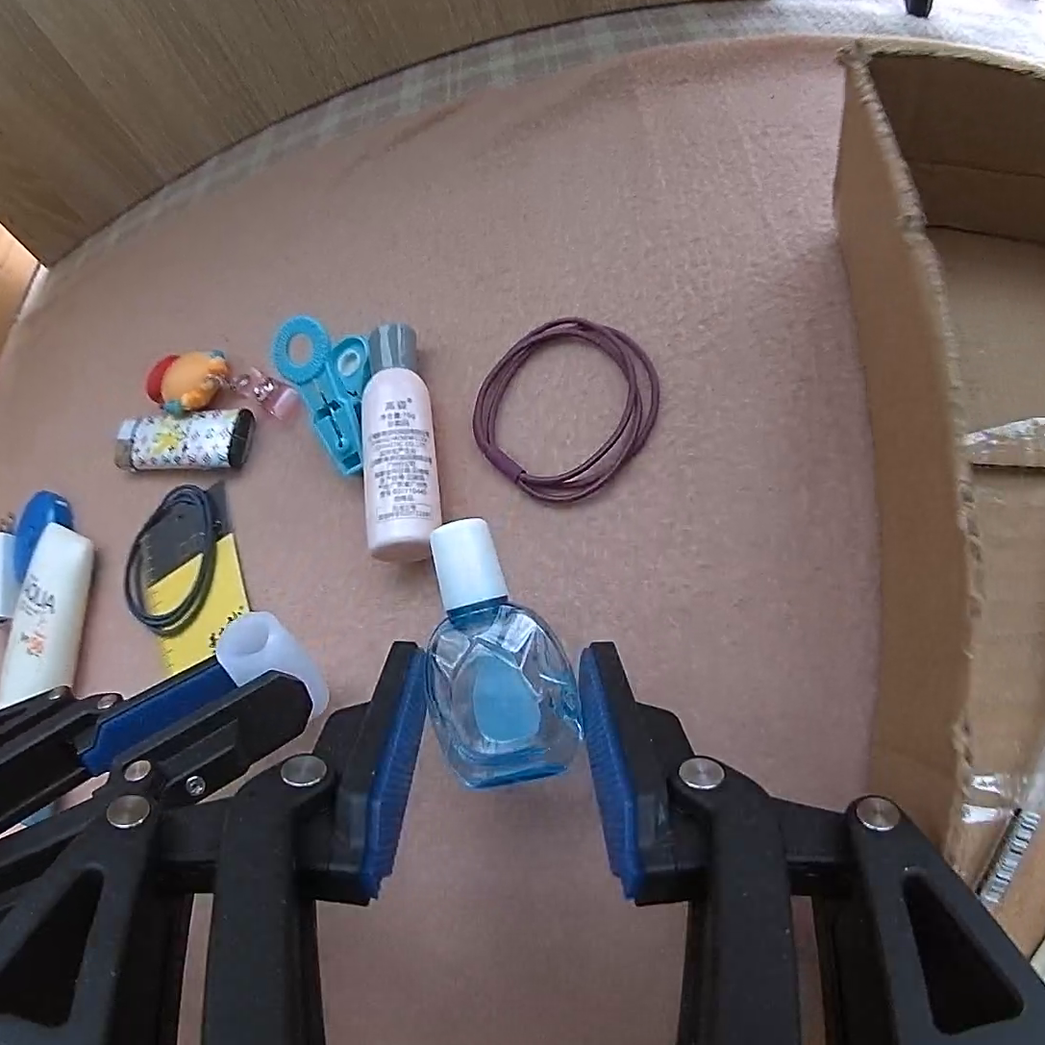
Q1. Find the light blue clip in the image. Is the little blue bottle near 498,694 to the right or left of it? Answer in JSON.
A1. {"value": "right"}

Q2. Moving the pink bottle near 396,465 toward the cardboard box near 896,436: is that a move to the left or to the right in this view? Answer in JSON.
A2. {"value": "right"}

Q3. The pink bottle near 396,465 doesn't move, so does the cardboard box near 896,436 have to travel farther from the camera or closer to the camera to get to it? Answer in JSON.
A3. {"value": "farther"}

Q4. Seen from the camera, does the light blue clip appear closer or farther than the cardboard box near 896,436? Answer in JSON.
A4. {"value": "farther"}

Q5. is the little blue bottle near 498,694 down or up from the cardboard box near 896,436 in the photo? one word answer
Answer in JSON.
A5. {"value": "down"}

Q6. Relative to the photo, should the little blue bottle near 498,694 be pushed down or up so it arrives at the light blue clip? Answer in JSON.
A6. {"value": "up"}

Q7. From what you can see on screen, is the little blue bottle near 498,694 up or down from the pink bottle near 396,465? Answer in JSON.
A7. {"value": "down"}

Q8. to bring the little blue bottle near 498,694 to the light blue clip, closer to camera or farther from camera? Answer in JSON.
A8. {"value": "farther"}

